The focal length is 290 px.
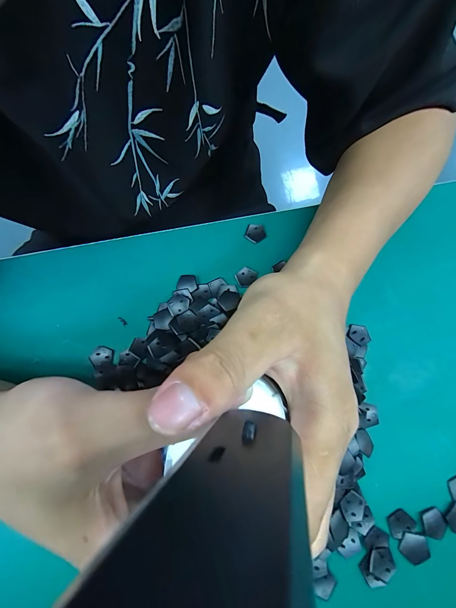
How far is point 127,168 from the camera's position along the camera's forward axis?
0.243m

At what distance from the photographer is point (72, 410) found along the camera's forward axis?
95 mm

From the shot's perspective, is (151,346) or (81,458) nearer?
(81,458)

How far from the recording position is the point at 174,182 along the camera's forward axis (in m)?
0.276

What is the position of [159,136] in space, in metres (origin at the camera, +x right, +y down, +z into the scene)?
(-0.054, -0.132, 0.226)

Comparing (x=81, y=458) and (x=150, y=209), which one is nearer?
(x=81, y=458)

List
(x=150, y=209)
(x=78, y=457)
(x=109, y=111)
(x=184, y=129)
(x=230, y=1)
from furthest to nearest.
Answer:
(x=150, y=209)
(x=184, y=129)
(x=109, y=111)
(x=230, y=1)
(x=78, y=457)

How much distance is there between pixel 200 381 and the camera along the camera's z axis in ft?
0.306

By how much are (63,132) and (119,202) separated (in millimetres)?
94

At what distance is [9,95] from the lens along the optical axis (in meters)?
0.151

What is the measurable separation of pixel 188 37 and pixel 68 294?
0.218 m

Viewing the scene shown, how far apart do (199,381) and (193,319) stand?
151 mm

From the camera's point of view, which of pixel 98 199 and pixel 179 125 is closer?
pixel 179 125

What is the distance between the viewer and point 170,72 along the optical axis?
0.607 ft

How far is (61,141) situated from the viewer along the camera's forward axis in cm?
17.4

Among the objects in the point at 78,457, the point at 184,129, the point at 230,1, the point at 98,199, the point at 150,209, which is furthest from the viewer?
the point at 150,209

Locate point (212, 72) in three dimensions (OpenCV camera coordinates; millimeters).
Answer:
(-10, -150, 185)

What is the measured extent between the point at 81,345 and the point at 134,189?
0.147 meters

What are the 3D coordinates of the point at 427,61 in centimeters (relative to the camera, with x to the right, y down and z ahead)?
(12.9, -15.7, 18.4)

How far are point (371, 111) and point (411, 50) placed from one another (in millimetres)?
38

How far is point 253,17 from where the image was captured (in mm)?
173

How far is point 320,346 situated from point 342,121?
189mm

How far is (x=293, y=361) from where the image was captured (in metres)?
0.121
